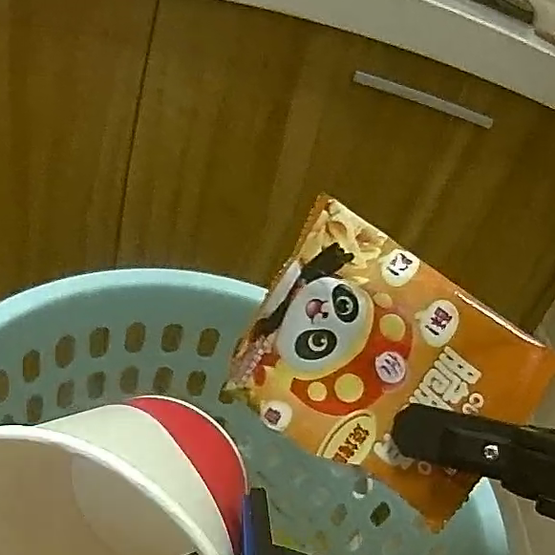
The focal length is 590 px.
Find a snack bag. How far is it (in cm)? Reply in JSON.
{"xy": [362, 331], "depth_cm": 20.5}
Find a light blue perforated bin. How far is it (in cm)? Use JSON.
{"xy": [71, 344], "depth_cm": 29.7}
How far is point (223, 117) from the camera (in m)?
0.50
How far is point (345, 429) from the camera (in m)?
0.21
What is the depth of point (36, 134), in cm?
50.2
